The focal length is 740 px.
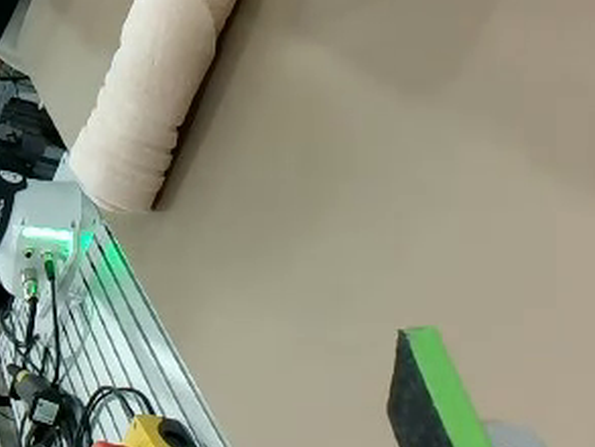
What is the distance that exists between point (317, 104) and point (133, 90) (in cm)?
15.7

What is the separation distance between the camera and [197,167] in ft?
1.78

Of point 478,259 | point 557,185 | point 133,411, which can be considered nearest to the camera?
point 557,185

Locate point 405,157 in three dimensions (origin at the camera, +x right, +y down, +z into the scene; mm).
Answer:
(56, -33, 373)

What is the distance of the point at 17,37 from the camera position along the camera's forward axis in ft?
3.74

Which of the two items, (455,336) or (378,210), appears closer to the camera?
(455,336)

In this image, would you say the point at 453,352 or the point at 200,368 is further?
the point at 200,368

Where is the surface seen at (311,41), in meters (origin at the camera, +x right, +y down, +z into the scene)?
(0.010, -0.115, 0.459)

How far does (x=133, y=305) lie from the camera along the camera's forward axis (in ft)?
2.94

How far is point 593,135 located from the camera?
28.7 centimetres

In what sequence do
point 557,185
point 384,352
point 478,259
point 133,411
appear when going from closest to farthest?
point 557,185 < point 478,259 < point 384,352 < point 133,411

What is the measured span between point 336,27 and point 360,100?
0.06 m

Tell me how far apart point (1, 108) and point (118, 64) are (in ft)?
5.58

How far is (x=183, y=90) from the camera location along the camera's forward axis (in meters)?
0.53

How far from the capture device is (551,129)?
305 millimetres

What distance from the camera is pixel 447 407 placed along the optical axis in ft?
0.40

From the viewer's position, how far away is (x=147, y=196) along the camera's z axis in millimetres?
563

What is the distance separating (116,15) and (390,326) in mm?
547

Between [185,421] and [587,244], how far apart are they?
1.833 feet

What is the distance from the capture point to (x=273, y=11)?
505mm

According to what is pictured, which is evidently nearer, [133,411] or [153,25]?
[153,25]

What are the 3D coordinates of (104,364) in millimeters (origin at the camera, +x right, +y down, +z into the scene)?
(-247, 187, 925)

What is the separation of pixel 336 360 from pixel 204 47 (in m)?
0.26
